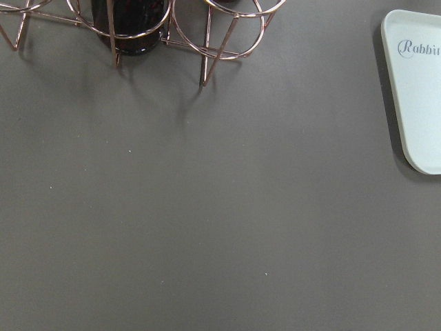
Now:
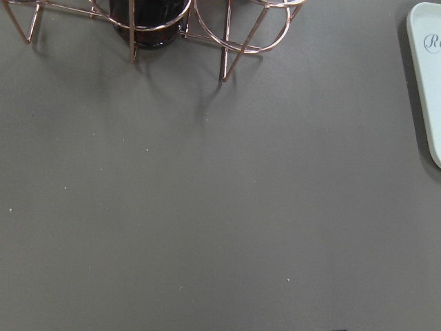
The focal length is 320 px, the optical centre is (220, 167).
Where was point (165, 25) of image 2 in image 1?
[145, 32]
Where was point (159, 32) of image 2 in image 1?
[140, 39]
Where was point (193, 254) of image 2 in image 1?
[174, 250]
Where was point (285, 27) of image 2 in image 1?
[260, 35]
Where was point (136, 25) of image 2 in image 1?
[117, 33]
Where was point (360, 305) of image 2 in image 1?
[335, 298]
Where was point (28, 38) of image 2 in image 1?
[15, 46]
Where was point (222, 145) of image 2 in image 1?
[203, 146]
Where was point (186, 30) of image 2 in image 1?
[167, 37]
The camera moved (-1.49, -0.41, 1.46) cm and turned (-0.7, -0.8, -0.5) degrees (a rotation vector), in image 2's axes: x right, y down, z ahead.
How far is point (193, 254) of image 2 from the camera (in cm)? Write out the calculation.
Match in image 1: (174, 250)
Lens distortion: small
Corrected for the turn = (174, 250) rotated by (0.7, 0.8, 0.5) degrees = (178, 245)
Disparity in x = 178 − 193 = -15 px
Pixels from centre = 178 − 220 = -42 px
Depth = (focal length × move right − pixels from centre × move ahead) / disparity = (320 × (-1.49) − (-42) × 1.46) / (-15) = (-476.8 − (-61.32)) / (-15) = -415.48 / (-15) = 27.7 cm
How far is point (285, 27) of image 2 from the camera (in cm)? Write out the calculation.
Match in image 1: (260, 35)
Lens distortion: small
Corrected for the turn = (260, 35) rotated by (0.7, 0.8, 0.5) degrees = (266, 31)
Disparity in x = 266 − 285 = -19 px
Pixels from centre = 266 − 220 = 46 px
Depth = (focal length × move right − pixels from centre × move ahead) / disparity = (320 × (-1.49) − 46 × 1.46) / (-19) = (-476.8 − 67.16) / (-19) = -543.96 / (-19) = 28.6 cm
